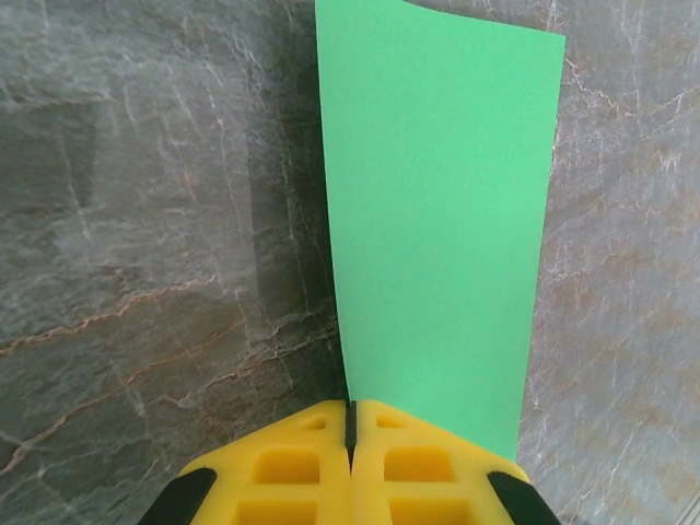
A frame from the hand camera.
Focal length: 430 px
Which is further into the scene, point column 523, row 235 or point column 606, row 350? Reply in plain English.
Out of point column 523, row 235 and point column 606, row 350, the one further from the camera is point column 606, row 350.

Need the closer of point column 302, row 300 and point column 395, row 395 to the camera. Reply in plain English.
Between point column 302, row 300 and point column 395, row 395, the one more in the foreground is point column 302, row 300.

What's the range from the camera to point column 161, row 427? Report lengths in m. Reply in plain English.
Point column 161, row 427 sits 0.080 metres from the camera.

